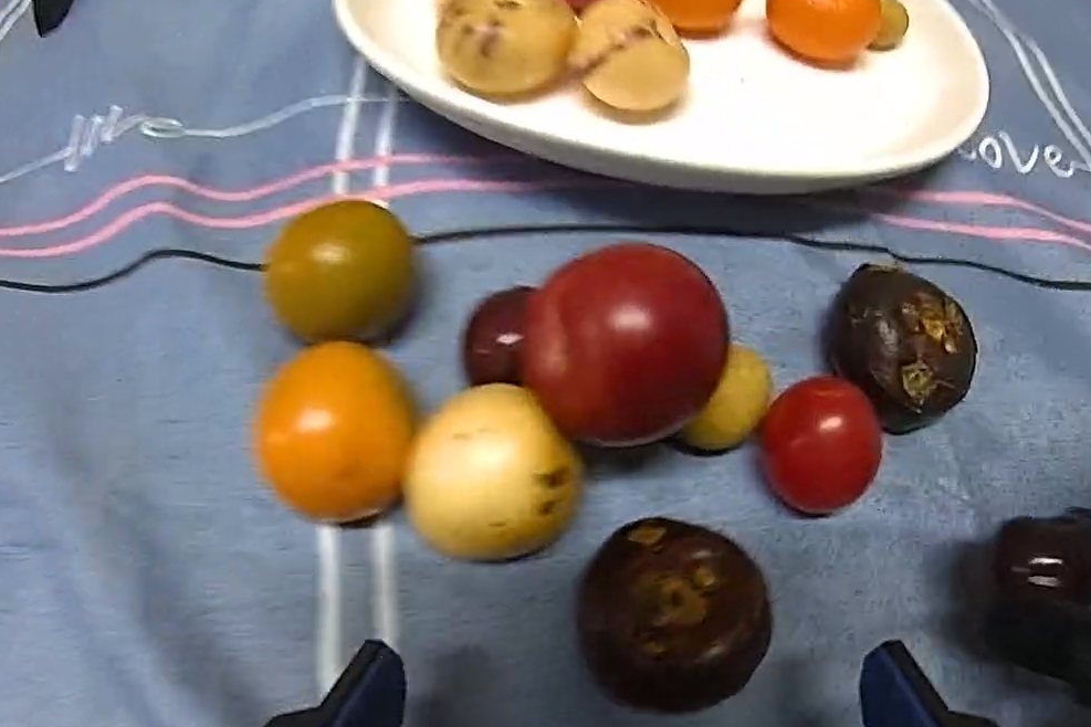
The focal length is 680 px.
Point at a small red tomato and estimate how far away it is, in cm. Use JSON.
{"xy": [821, 444], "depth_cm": 14.7}
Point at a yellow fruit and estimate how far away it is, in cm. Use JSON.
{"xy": [493, 472], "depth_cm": 12.6}
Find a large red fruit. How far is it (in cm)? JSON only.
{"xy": [626, 345], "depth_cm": 12.0}
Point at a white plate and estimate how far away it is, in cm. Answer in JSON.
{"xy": [742, 140], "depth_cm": 20.5}
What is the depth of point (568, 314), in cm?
12.2
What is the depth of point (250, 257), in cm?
17.4
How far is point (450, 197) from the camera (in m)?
0.186
